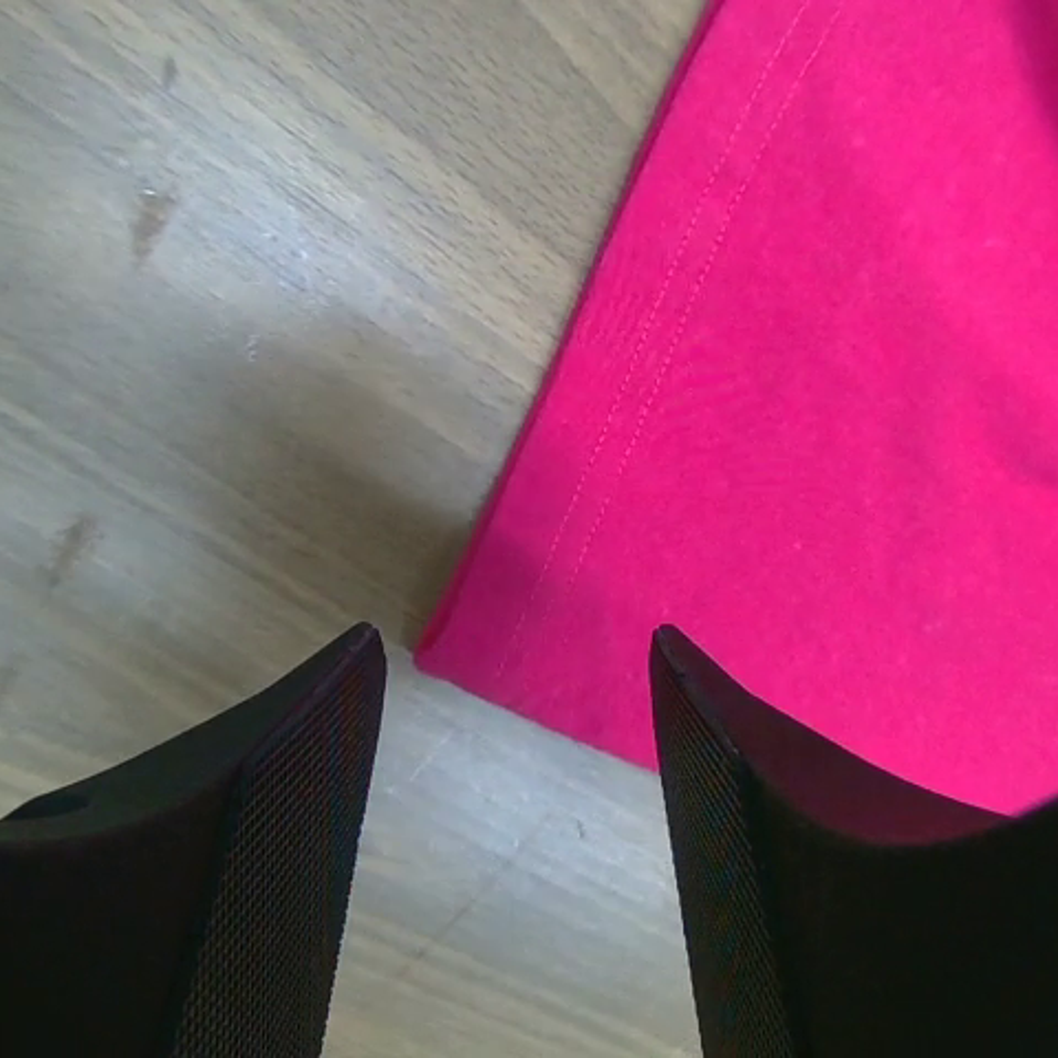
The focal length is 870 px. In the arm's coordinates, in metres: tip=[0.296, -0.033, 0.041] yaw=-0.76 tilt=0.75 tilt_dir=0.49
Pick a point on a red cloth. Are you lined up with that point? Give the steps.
Red cloth: at (887, 419)
Spot straight below the gripper: (475, 606)
Error right in the picture ≈ 0.095 m
Error up in the picture ≈ 0.036 m
Picture right, in the arm's axes = (cos(yaw), sin(yaw)) = (cos(-0.76), sin(-0.76)) = (0.725, -0.689)
Picture up, in the arm's axes = (-sin(yaw), cos(yaw)) = (0.689, 0.725)
Move = error right × picture right + error up × picture up = 0.095 × (0.725, -0.689) + 0.036 × (0.689, 0.725) = (0.094, -0.039) m
Target = tip + move = (0.296, -0.033) + (0.094, -0.039) = (0.390, -0.072) m
Distance to move = √(0.094² + (-0.039)²) = 0.102 m
Lined up (within 0.02 m)? 0.102 ≥ 0.02, so no
